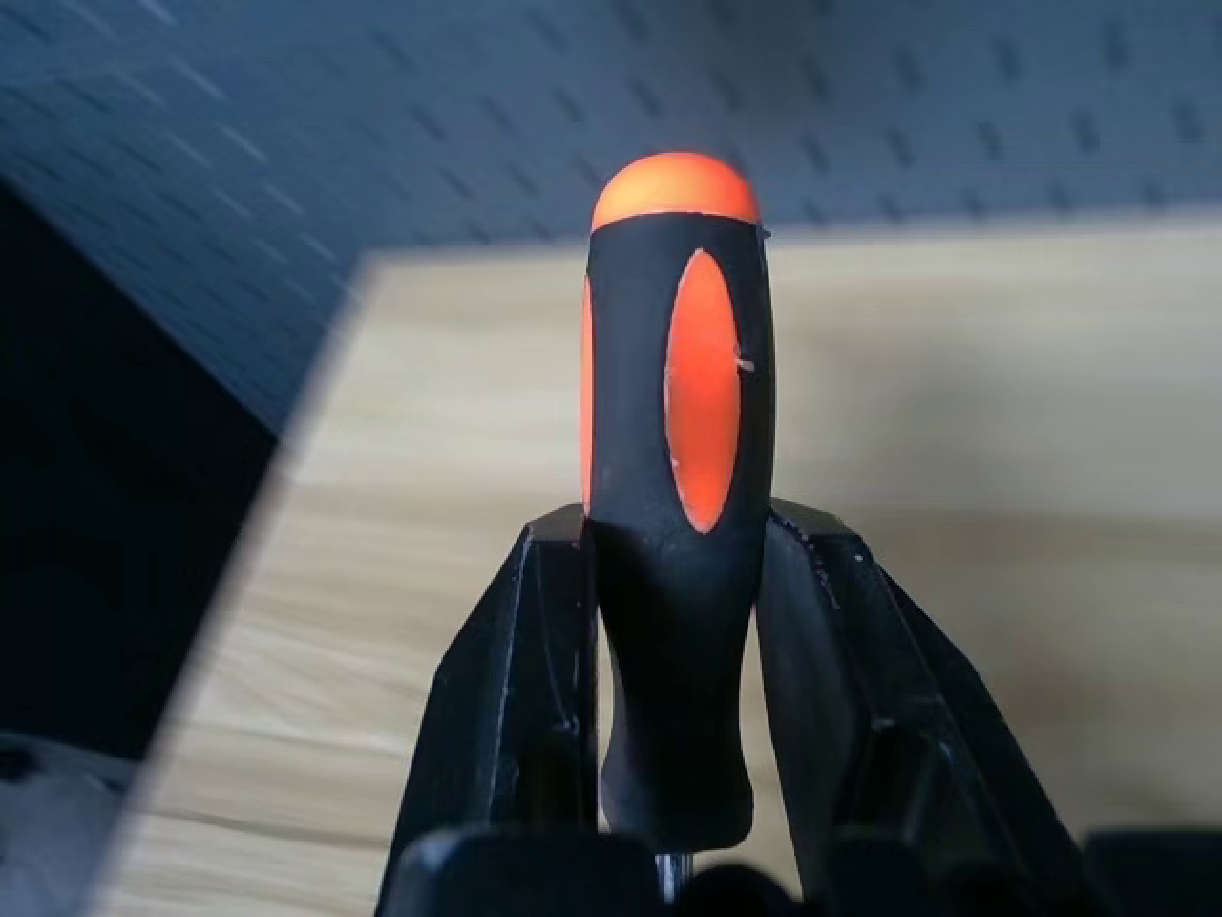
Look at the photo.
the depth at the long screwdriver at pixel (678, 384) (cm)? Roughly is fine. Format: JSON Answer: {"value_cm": 9}
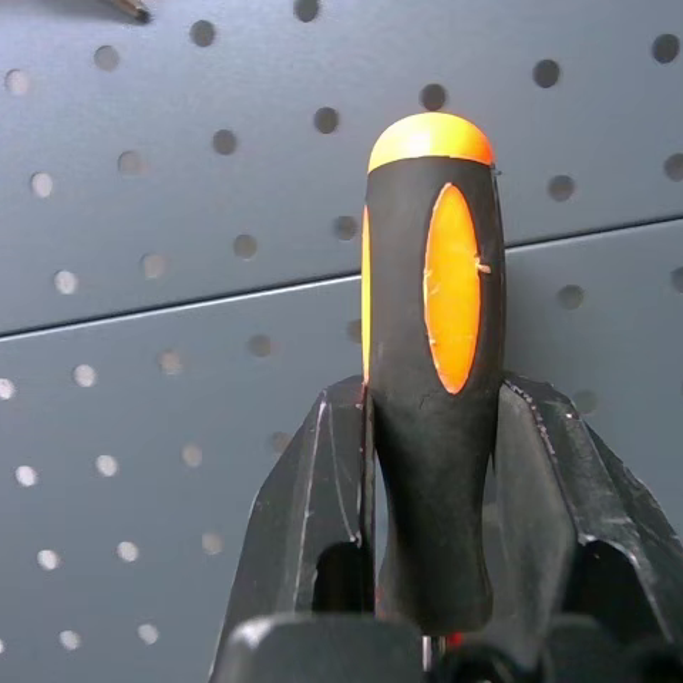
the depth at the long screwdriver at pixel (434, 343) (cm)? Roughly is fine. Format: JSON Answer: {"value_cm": 9}
